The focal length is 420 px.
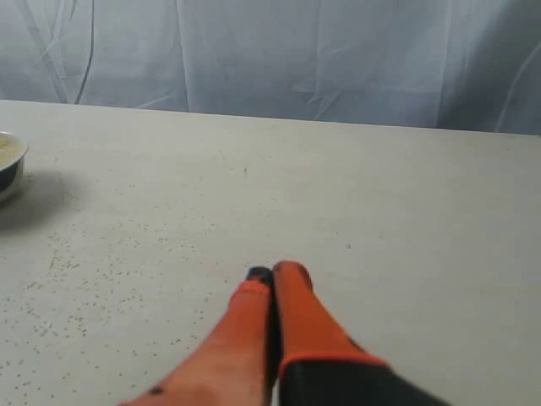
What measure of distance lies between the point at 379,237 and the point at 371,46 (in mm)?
415

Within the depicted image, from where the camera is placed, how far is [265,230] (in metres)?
0.431

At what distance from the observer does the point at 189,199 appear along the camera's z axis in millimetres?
475

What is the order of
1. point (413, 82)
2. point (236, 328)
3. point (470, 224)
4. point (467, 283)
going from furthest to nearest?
point (413, 82), point (470, 224), point (467, 283), point (236, 328)

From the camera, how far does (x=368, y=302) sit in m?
0.354

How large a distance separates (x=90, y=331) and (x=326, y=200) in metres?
0.276

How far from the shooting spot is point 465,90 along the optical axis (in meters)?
0.734

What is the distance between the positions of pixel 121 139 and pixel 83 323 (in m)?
0.331

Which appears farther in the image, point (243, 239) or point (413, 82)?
point (413, 82)

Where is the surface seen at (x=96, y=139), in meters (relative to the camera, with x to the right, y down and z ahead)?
(-0.246, -0.066, 0.596)

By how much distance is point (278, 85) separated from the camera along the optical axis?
0.775m

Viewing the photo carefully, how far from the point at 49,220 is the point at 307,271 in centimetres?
27.1

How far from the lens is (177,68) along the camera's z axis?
78.4 centimetres

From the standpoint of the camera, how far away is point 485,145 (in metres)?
0.618

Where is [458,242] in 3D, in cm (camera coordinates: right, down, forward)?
(19.1, 5.8, 42.5)

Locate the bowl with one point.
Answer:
[10,169]

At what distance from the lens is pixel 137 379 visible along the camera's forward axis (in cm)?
28.9

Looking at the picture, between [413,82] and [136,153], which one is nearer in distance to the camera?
[136,153]
